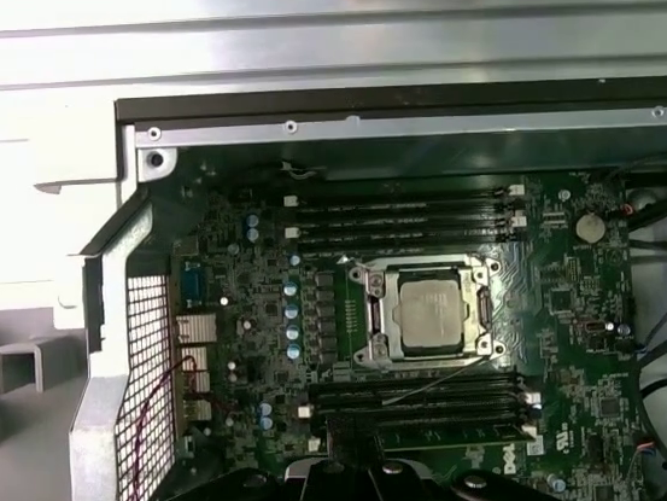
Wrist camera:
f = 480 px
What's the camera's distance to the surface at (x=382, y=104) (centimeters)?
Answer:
The depth is 17.4 centimeters.
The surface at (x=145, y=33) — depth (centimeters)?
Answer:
About 34.0 centimeters.
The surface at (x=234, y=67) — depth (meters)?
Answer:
The camera is 0.342 meters from the surface at (x=234, y=67).
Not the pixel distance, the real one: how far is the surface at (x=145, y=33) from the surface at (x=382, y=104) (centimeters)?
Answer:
They're about 25.0 centimeters apart.
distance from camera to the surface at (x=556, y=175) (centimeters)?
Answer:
It's about 33.0 centimeters away.
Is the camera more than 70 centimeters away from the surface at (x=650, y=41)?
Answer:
No.
